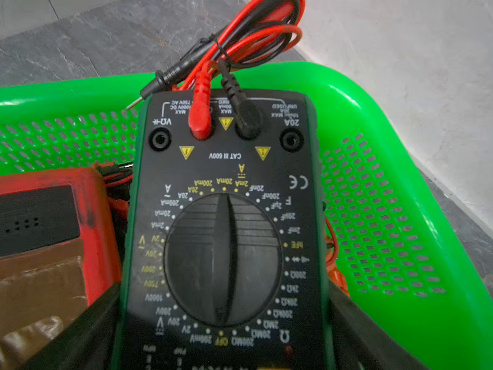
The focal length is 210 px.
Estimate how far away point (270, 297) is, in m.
0.076
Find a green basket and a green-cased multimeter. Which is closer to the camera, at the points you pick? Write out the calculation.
Green basket: at (9, 130), depth ≈ 14.0 cm
Green-cased multimeter: at (224, 294), depth ≈ 7.5 cm
Compare the depths: 7.5 < 14.0
Closer to the camera: green-cased multimeter
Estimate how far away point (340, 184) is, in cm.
21.4
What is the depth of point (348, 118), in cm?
19.5
